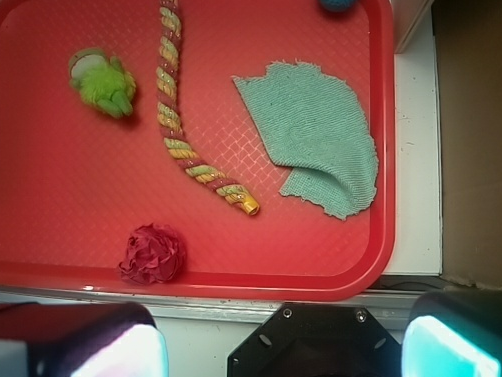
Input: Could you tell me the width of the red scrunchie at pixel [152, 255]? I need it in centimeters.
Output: It's about 4.6 centimeters across.
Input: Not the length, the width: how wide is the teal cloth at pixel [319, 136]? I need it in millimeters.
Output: I'd put it at 91 millimeters.
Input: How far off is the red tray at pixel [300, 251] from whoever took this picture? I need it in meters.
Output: That's 0.283 meters.
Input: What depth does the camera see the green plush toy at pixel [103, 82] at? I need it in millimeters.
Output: The camera is 267 millimeters from the green plush toy at pixel [103, 82].
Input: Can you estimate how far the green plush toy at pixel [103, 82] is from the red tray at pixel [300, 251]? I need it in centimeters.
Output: Around 21.8 centimeters.
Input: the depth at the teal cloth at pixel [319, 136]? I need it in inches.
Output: It's 11.3 inches away.
